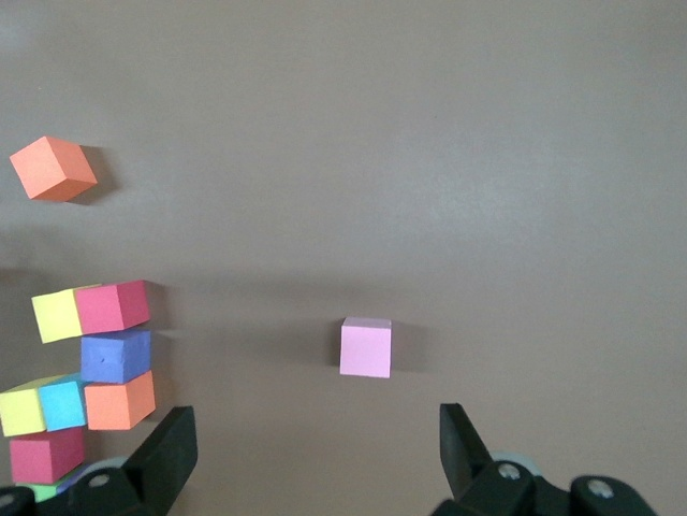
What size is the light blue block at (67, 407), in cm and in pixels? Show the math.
Real size ≈ 6.6 cm
Edges: (60, 379), (72, 427)
Apparent size = √((72 − 60)² + (427 − 379)²) = 49 px
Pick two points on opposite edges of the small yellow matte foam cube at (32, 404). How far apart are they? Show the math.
Real size ≈ 6.7 cm
Edges: (29, 383), (37, 431)
Apparent size = √((37 − 29)² + (431 − 383)²) = 49 px
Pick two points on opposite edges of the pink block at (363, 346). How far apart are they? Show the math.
Real size ≈ 5.8 cm
Edges: (342, 346), (390, 348)
Apparent size = √((390 − 342)² + (348 − 346)²) = 48 px
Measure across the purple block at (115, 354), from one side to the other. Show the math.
Real size ≈ 6.5 cm
Edges: (115, 332), (115, 383)
Apparent size = 383 − 332 = 51 px
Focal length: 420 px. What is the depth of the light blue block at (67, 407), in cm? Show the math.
Depth = focal length × real size ÷ apparent size = 420 × 6.6 ÷ 49 = 56.6 cm
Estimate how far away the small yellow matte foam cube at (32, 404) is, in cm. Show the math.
Depth = focal length × real size ÷ apparent size = 420 × 6.7 ÷ 49 = 57.4 cm
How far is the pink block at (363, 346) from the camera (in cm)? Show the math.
Depth = focal length × real size ÷ apparent size = 420 × 5.8 ÷ 48 = 50.8 cm
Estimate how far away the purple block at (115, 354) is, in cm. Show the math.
Depth = focal length × real size ÷ apparent size = 420 × 6.5 ÷ 51 = 53.5 cm
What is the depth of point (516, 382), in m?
0.537
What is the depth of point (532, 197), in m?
0.519
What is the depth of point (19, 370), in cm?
62.4
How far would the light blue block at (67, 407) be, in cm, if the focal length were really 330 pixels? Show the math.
Depth = focal length × real size ÷ apparent size = 330 × 6.6 ÷ 49 = 44.4 cm
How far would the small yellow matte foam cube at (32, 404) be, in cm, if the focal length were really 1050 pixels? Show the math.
Depth = focal length × real size ÷ apparent size = 1050 × 6.7 ÷ 49 = 143.6 cm
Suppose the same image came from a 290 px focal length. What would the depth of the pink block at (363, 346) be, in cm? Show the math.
Depth = focal length × real size ÷ apparent size = 290 × 5.8 ÷ 48 = 35.0 cm
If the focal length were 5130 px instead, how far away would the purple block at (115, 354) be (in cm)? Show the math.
Depth = focal length × real size ÷ apparent size = 5130 × 6.5 ÷ 51 = 653.8 cm
